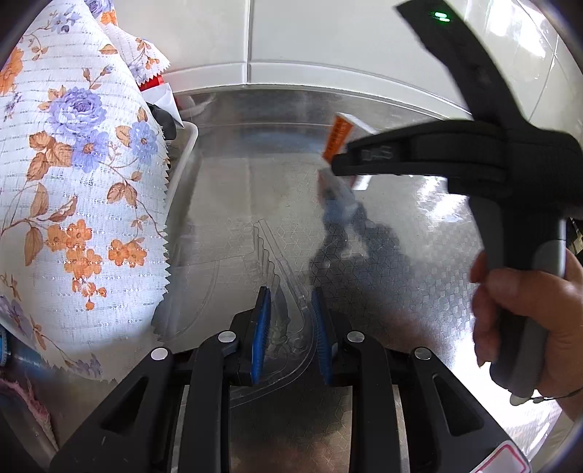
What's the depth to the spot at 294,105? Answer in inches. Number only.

8.1

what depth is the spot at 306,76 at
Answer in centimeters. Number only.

18.2

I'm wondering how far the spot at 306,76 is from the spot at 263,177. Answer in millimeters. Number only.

119

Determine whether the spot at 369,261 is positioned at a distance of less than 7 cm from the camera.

No

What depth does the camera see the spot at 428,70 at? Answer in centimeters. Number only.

16.4

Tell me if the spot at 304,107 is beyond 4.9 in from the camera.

Yes

